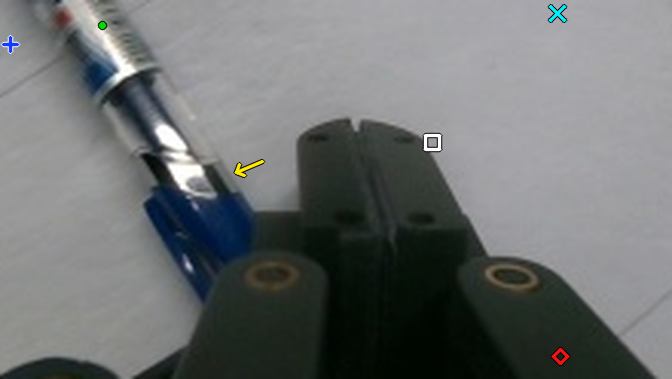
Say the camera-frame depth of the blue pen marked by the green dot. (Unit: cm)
Approx. 10.6 cm.
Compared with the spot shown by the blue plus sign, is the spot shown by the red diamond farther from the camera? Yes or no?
No.
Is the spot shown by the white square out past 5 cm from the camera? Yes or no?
Yes.
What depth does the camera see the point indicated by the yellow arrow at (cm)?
Approx. 10.9 cm.
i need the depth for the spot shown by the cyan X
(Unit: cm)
Approx. 12.2 cm.
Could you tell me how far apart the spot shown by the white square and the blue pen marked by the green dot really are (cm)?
Approx. 5.7 cm.
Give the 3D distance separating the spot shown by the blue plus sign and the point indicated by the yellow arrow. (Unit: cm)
Approx. 4.2 cm.
